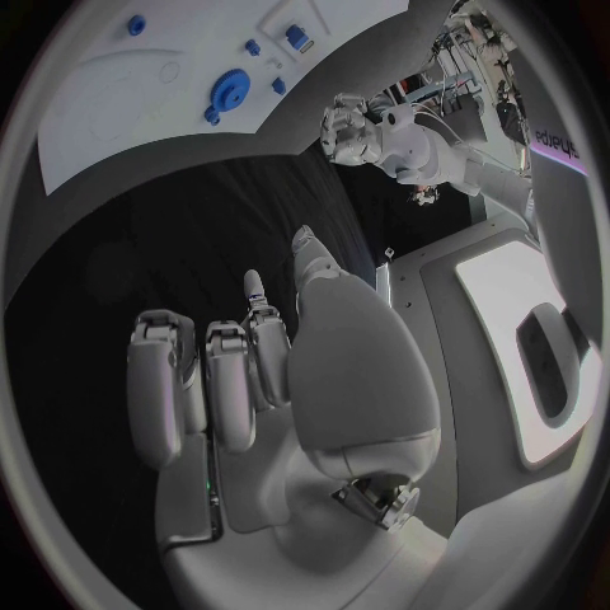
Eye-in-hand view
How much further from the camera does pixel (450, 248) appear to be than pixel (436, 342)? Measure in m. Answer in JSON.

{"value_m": 0.64}

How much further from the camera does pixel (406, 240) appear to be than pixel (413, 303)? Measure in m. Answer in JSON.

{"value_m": 0.77}

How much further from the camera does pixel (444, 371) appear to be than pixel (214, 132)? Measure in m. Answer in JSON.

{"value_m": 0.99}

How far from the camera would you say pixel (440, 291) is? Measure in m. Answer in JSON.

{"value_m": 1.75}

